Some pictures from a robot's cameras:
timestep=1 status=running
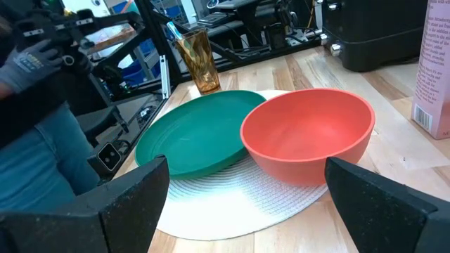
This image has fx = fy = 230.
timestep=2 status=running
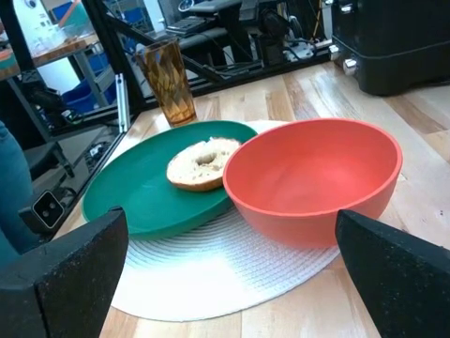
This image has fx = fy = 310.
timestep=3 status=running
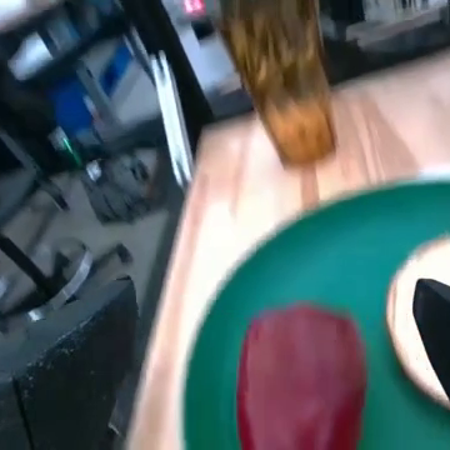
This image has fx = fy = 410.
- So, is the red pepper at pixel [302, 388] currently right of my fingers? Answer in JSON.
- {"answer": true}
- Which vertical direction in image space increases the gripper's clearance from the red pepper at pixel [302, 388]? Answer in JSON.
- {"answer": "up"}
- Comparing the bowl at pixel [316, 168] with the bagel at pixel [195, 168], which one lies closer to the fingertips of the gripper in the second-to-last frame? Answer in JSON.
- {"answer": "bowl"}
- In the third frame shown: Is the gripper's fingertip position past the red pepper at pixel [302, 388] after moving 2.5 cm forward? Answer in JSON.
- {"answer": false}
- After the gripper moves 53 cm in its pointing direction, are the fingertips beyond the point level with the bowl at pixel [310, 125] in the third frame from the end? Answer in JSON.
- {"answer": true}
